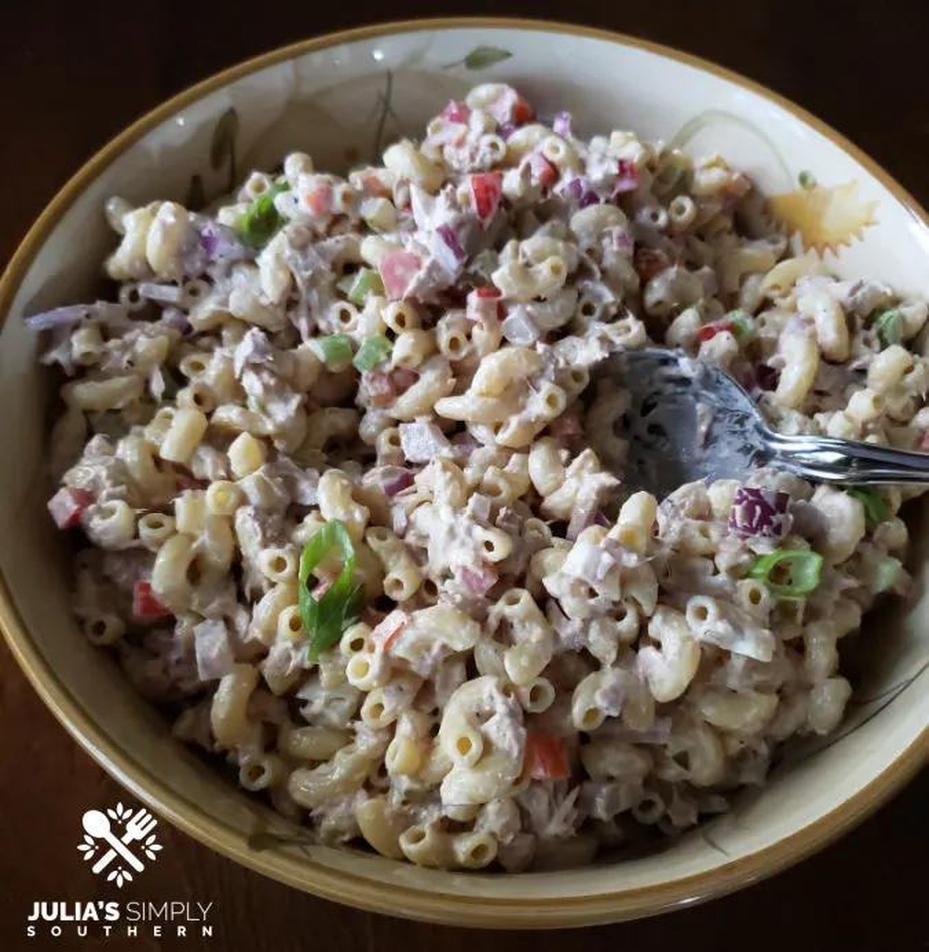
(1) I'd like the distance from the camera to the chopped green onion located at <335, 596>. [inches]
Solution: I'd say 15.4 in.
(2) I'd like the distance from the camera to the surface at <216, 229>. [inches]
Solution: I'd say 17.7 in.
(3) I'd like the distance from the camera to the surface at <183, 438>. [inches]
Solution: I'd say 16.4 in.
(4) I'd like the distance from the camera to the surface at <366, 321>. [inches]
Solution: I'd say 17.1 in.
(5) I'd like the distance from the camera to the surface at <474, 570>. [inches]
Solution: I'd say 15.4 in.
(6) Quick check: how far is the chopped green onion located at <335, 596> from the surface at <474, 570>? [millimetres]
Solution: My estimate is 36 mm.
